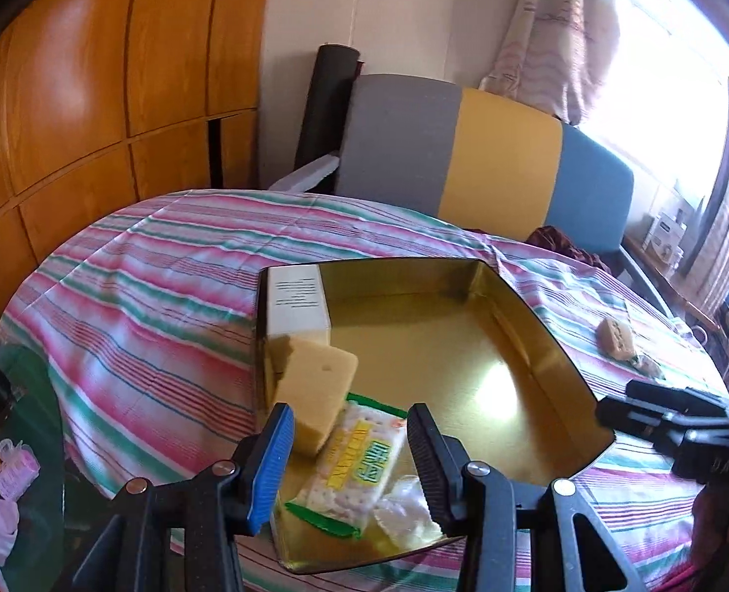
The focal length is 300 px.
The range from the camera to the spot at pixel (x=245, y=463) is 7.2 centimeters.
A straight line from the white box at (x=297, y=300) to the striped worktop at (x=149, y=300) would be 22.2 centimeters long.
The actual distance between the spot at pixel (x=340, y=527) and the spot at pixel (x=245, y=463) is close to 12.9 centimeters.
